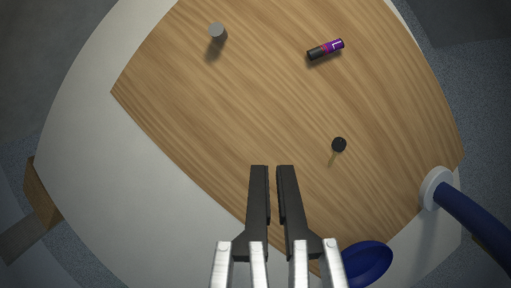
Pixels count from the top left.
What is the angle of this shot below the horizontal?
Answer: around 76 degrees
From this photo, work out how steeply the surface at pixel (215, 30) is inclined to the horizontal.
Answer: around 0 degrees
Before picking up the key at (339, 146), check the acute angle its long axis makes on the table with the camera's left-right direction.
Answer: around 68 degrees
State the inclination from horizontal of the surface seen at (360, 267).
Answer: around 0 degrees
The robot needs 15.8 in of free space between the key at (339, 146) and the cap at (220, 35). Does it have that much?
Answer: no
